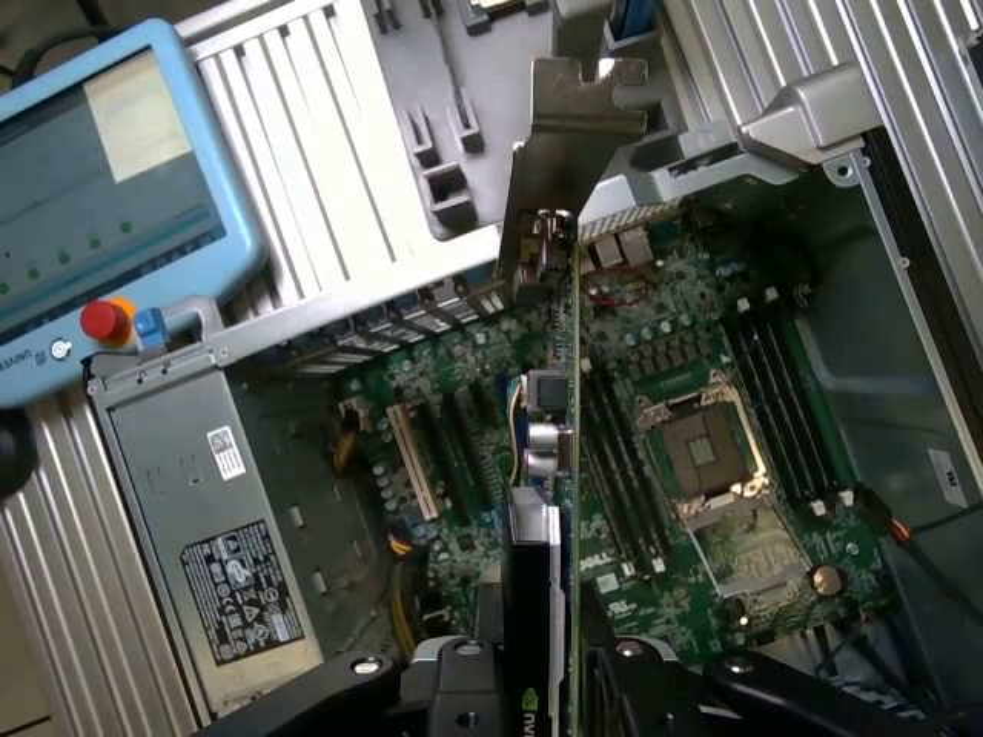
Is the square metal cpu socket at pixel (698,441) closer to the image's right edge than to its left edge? yes
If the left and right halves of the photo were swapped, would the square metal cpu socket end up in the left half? yes
